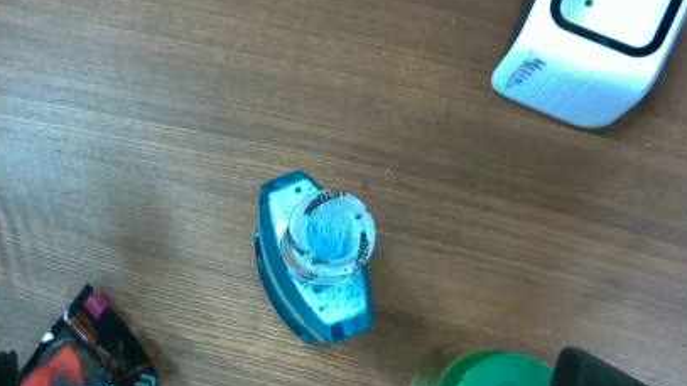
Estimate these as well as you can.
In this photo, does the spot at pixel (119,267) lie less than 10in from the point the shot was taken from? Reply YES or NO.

NO.

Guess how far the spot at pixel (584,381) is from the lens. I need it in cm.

About 9.0cm.

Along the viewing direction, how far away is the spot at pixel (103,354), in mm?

316mm from the camera.

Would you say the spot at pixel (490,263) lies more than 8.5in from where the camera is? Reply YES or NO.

YES.

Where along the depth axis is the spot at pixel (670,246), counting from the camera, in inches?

The depth is 15.9in.

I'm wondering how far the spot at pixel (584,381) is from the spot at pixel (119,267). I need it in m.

~0.314m

